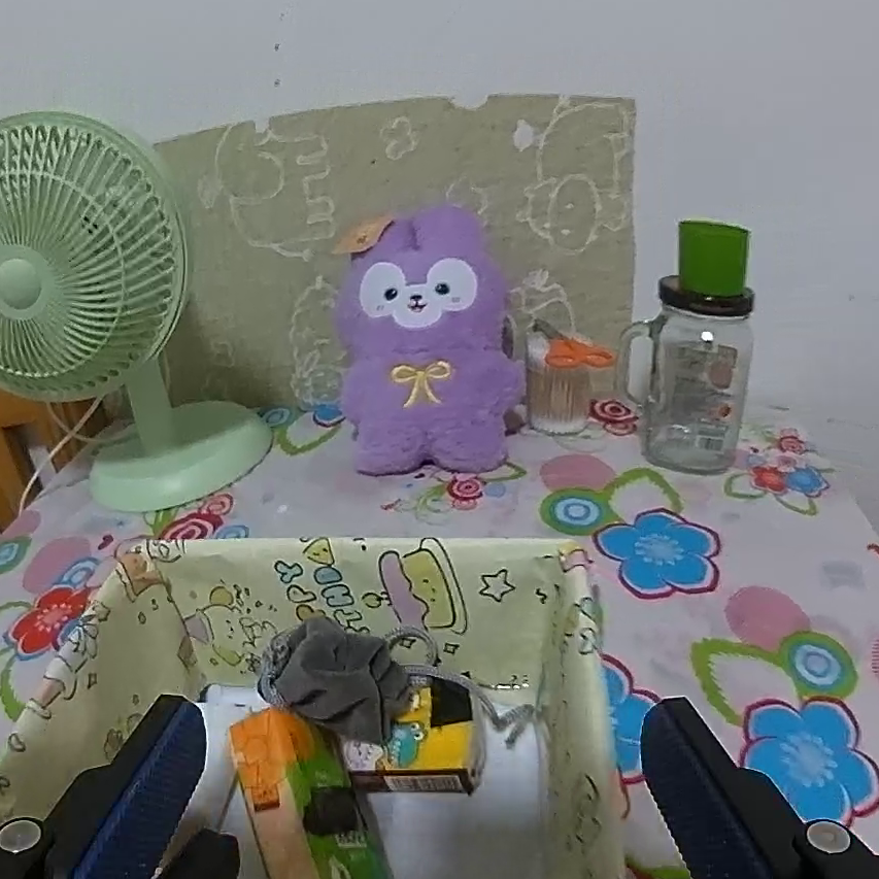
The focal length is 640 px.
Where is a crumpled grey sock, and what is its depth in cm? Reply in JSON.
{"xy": [340, 675], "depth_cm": 22.4}
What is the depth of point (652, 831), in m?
0.235
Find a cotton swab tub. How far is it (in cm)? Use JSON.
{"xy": [562, 392], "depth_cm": 49.9}
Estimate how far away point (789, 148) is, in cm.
41.4
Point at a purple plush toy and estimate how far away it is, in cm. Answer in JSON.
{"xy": [428, 345], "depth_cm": 45.1}
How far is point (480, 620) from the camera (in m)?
0.262
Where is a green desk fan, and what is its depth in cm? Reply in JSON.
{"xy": [67, 294], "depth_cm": 33.8}
